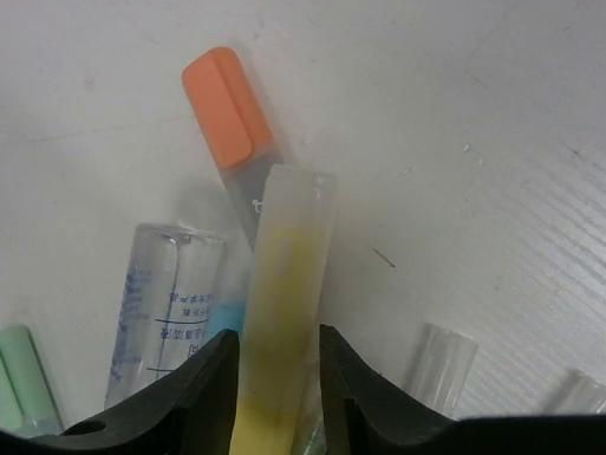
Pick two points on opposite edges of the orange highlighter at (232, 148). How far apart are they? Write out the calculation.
Physical size: about 2.3 cm
Opposite edges: (212, 157), (270, 133)
Apparent size = sqrt((270 - 212)^2 + (157 - 133)^2) = 63 px
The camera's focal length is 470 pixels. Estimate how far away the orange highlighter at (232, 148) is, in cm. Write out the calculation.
Distance from the camera = focal length * physical size / apparent size = 470 * 2.3 / 63 = 17.2 cm
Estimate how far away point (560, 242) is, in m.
0.139
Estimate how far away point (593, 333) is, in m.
0.136
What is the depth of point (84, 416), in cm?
20.9
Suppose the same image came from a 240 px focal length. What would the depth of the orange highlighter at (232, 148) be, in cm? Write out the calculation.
Distance from the camera = focal length * physical size / apparent size = 240 * 2.3 / 63 = 8.8 cm
